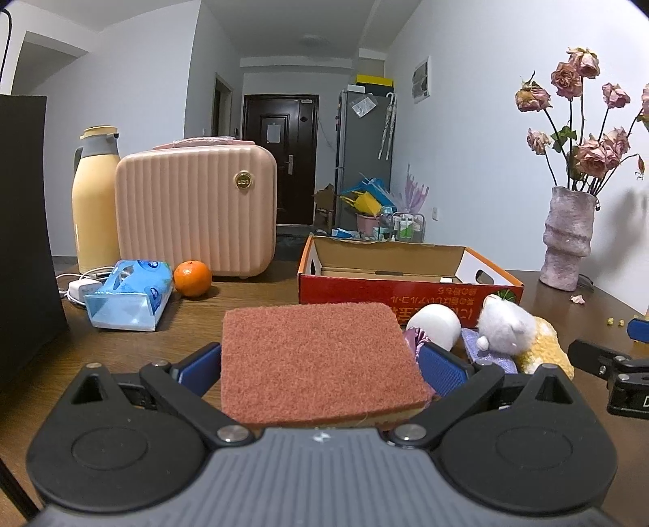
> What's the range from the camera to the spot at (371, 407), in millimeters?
112
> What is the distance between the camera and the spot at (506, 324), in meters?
0.241
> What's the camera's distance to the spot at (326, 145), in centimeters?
450.3
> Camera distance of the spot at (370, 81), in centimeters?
274.4
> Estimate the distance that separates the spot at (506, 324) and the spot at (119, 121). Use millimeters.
3215
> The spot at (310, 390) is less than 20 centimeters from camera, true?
Yes
